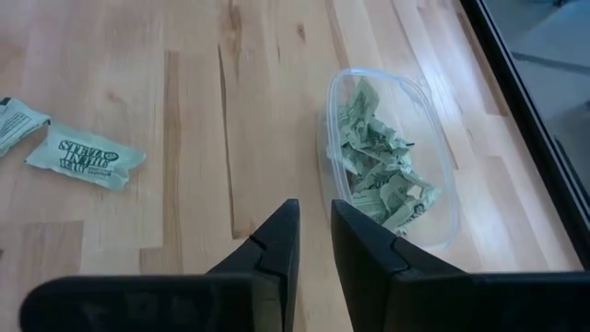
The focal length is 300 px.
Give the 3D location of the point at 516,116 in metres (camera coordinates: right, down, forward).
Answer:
(0.280, -0.059, 0.372)

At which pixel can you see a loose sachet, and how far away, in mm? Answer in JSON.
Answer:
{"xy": [88, 158], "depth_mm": 186}

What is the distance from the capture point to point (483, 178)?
1.023 ft

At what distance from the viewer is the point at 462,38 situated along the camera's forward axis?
40.5 cm

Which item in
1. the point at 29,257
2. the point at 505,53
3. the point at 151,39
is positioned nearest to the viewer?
the point at 29,257

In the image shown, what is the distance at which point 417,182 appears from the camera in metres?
0.216

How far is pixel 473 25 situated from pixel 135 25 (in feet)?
1.436

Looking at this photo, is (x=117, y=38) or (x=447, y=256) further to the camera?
(x=447, y=256)

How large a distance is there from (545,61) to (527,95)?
260.3 cm

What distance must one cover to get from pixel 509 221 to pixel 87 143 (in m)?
0.373

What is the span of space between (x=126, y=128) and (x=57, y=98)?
0.047 m

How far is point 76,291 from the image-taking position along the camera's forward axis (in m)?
0.035

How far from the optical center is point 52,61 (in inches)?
8.16

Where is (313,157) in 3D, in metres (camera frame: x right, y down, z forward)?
(0.017, -0.006, 0.251)

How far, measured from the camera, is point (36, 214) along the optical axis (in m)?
0.171

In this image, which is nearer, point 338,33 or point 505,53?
point 338,33

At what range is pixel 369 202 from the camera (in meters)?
0.227

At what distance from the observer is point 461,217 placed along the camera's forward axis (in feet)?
0.922
